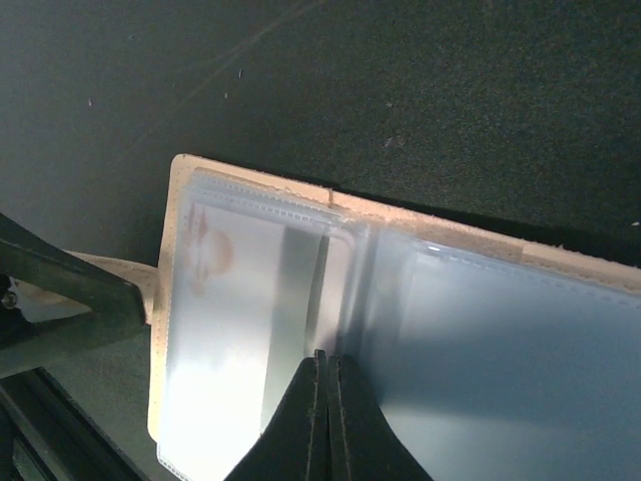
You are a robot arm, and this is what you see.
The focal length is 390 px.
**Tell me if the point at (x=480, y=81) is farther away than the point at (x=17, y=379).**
No

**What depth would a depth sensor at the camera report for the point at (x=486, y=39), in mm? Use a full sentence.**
The point at (x=486, y=39) appears at a camera distance of 74mm.

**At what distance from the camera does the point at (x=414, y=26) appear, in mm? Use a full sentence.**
In camera coordinates, the point at (x=414, y=26) has a depth of 81mm.

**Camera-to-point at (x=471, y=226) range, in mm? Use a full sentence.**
The scene depth at the point at (x=471, y=226) is 78mm.

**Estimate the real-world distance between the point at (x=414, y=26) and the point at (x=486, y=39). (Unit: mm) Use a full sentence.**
The estimated distance from the point at (x=486, y=39) to the point at (x=414, y=26) is 15mm.

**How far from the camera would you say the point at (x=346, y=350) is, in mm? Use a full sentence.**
The camera sees the point at (x=346, y=350) at a depth of 92mm.

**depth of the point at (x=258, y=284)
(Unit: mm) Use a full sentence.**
The point at (x=258, y=284) sits 103mm from the camera.

